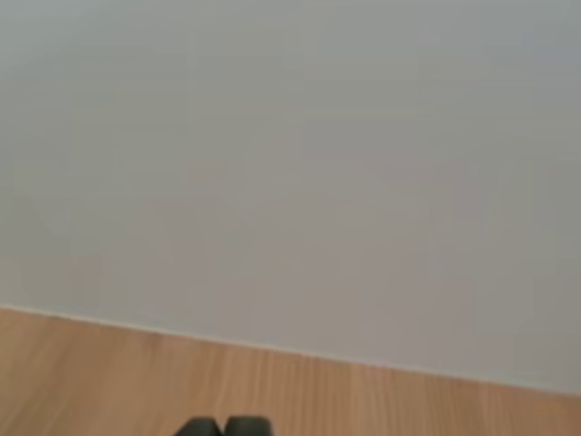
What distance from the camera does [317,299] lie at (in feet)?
1.457

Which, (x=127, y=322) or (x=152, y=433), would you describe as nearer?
(x=152, y=433)

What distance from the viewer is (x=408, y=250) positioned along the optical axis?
1.390 ft

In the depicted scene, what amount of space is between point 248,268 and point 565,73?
215mm

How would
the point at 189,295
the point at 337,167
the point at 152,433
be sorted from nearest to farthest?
1. the point at 152,433
2. the point at 337,167
3. the point at 189,295

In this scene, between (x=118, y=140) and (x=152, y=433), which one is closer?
(x=152, y=433)

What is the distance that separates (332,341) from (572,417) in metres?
0.159

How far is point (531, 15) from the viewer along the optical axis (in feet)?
1.191

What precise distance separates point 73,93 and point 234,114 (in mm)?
93

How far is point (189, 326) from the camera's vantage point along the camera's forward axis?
0.461 m

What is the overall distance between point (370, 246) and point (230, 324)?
107 millimetres

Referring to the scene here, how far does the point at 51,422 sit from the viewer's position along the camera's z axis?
377 mm

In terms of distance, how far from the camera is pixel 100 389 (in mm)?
405

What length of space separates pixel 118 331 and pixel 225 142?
15.0cm

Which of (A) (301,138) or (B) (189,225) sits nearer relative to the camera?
(A) (301,138)

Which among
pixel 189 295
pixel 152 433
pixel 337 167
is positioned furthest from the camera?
pixel 189 295

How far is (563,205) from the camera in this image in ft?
1.321

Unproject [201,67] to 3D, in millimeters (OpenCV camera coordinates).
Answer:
(-49, -82, 392)

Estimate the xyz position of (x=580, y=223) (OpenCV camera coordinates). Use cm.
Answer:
(16.9, 0.3, 40.6)

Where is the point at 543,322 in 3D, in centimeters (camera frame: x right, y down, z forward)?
(15.9, 6.6, 43.4)

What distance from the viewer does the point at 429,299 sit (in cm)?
43.6

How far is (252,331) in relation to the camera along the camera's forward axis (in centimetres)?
45.8

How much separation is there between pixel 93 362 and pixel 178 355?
5.2 centimetres
